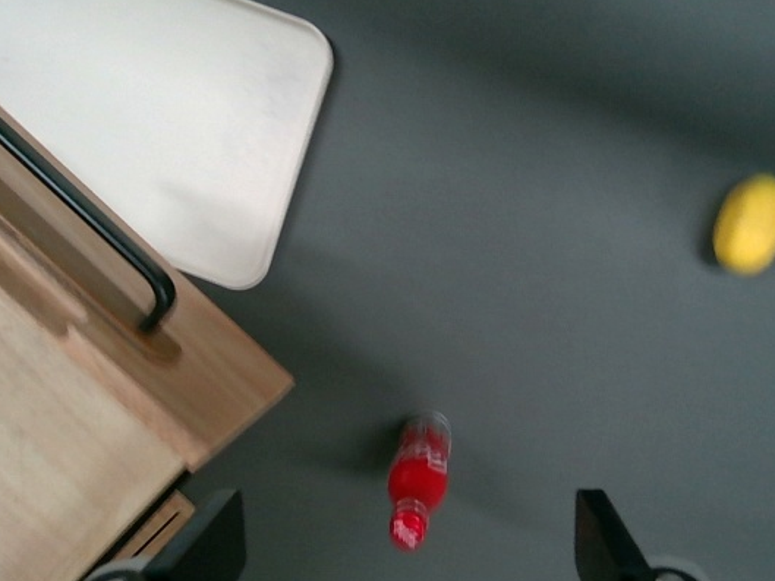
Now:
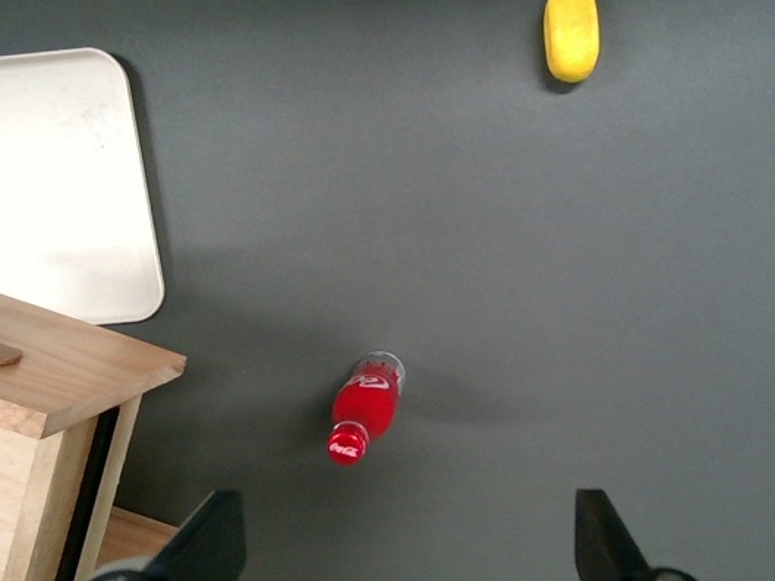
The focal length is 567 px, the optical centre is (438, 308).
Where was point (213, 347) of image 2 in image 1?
[285, 341]
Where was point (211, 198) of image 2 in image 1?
[351, 208]
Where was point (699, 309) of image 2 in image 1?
[732, 505]
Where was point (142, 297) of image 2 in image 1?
[242, 267]
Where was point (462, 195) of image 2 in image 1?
[579, 314]
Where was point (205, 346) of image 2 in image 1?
[283, 340]
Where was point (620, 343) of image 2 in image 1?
[650, 503]
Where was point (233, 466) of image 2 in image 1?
[250, 453]
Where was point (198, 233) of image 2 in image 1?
[323, 234]
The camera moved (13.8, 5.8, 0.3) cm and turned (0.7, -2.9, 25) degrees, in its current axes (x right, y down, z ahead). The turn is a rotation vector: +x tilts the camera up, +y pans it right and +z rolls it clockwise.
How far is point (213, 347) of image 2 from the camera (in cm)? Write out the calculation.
In image 1: (285, 341)
Lens distortion: small
Without the rotation = (285, 341) rotated by (-0.7, 2.9, -25) degrees = (344, 402)
Disparity in x = 344 − 213 = 131 px
Pixels from centre = 344 − 438 = -94 px
Depth = (focal length × move right − pixels from centre × move ahead) / disparity = (567 × 13.8 − (-94) × 0.3) / 131 = (7824.6 − (-28.2)) / 131 = 7852.8 / 131 = 59.9 cm
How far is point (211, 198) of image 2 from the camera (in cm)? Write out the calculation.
In image 1: (351, 208)
Lens distortion: small
Without the rotation = (351, 208) rotated by (-0.7, 2.9, -25) degrees = (347, 255)
Disparity in x = 347 − 211 = 136 px
Pixels from centre = 347 − 438 = -91 px
Depth = (focal length × move right − pixels from centre × move ahead) / disparity = (567 × 13.8 − (-91) × 0.3) / 136 = (7824.6 − (-27.3)) / 136 = 7851.9 / 136 = 57.7 cm
